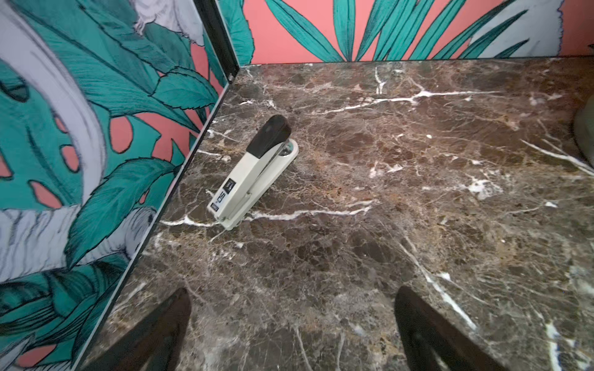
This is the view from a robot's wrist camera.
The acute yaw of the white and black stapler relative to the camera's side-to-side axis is 52°.
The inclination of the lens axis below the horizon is 58°.
